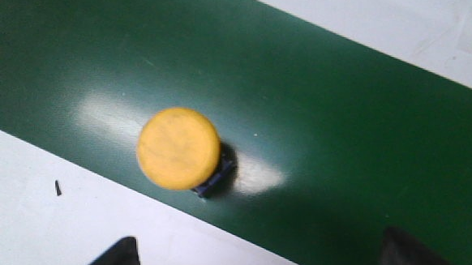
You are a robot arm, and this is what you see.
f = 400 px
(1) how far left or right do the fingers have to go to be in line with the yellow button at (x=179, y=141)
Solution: left by 3.7 centimetres
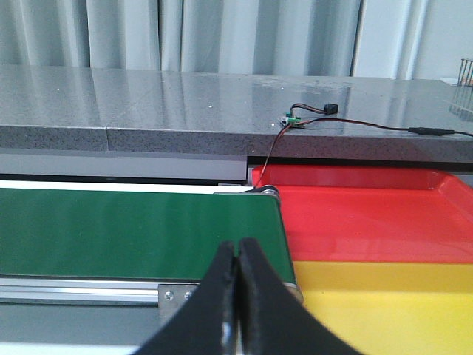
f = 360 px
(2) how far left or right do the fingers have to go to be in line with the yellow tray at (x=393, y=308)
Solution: right by 15.0 centimetres
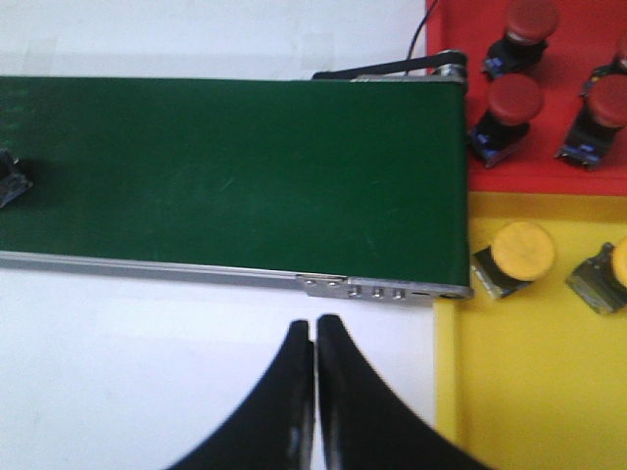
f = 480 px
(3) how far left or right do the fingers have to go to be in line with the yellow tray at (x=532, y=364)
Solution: right by 15.3 centimetres
